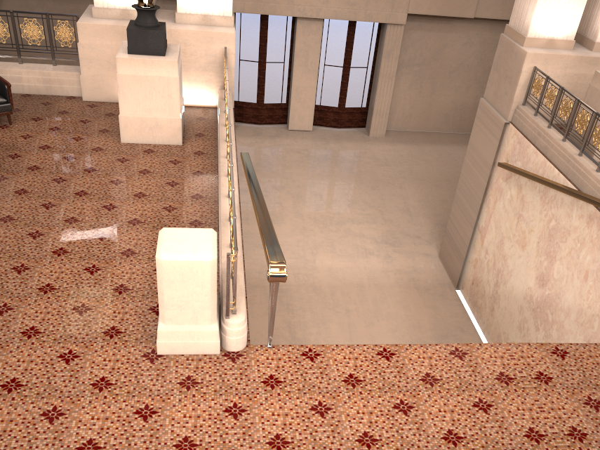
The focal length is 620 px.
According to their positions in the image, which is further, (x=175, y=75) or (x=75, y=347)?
(x=175, y=75)

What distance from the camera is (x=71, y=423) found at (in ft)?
12.1

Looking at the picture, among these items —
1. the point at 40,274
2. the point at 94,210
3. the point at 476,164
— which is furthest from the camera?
the point at 476,164

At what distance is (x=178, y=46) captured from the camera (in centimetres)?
752

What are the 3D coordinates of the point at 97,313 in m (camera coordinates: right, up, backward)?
(-1.53, -0.67, -4.65)

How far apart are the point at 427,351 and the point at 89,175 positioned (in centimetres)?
403

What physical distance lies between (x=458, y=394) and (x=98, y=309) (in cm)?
275

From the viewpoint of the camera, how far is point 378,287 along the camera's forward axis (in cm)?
1054

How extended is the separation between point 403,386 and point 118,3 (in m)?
6.31

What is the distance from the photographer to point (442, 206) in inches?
529

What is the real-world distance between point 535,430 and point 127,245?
366cm

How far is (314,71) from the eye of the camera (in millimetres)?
15632

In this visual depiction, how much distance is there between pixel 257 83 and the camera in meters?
15.9

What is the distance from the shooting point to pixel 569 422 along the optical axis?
4.06 m

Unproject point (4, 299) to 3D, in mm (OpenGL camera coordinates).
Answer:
(-2259, -568, -4701)

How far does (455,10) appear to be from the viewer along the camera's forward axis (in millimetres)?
15087

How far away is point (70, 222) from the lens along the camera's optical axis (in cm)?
577

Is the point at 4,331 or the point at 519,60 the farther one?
the point at 519,60

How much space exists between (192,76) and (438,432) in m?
6.08

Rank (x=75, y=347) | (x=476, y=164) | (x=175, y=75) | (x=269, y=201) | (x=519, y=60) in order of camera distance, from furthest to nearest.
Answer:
(x=269, y=201) → (x=476, y=164) → (x=519, y=60) → (x=175, y=75) → (x=75, y=347)

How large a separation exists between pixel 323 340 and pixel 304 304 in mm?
913

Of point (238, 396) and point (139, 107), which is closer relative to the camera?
point (238, 396)

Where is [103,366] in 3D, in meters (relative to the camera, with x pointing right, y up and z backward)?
(-1.35, -0.96, -4.16)
